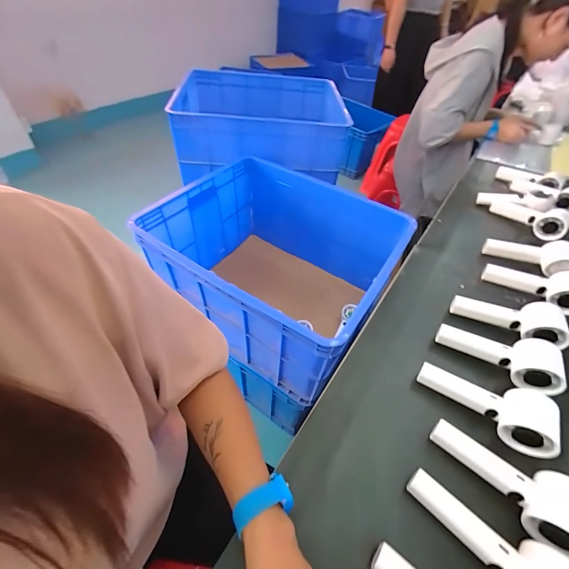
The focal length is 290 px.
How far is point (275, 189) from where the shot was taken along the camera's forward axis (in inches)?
39.78

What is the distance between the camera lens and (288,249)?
1169 mm

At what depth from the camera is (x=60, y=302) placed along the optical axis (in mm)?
164

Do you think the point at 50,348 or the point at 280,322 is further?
the point at 280,322

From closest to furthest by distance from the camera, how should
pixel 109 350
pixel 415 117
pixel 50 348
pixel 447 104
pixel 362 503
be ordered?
pixel 50 348 → pixel 109 350 → pixel 362 503 → pixel 447 104 → pixel 415 117

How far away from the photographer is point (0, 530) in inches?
5.89

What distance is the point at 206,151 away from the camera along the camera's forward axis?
3.303ft

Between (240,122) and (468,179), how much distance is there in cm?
75.9

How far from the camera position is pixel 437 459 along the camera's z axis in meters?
0.352

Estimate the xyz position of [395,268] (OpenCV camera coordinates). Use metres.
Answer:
(0.244, -0.036, 0.638)

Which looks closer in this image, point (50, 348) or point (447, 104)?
point (50, 348)

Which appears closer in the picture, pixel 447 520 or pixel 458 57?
pixel 447 520

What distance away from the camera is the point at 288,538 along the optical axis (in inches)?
10.02

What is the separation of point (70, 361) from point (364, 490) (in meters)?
0.336

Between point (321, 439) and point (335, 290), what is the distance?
0.711 m

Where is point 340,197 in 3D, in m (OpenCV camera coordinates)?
(0.173, -0.270, 0.894)

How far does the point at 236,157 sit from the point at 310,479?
96.0 centimetres

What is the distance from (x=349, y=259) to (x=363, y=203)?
0.222 metres

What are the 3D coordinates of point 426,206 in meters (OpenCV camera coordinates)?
(0.692, -0.379, 1.404)

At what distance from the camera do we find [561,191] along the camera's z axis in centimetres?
76.3

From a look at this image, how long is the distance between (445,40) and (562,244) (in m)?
1.023

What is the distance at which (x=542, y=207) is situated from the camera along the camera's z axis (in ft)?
2.357

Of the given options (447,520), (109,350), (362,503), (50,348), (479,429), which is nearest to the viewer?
(50,348)
